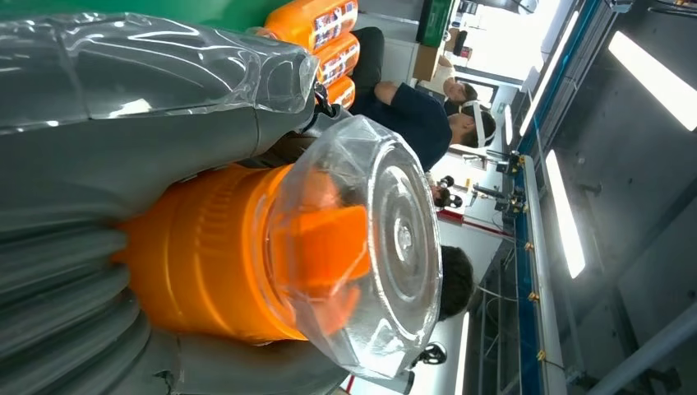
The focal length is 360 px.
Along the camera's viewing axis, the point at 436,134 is 1317 mm out.
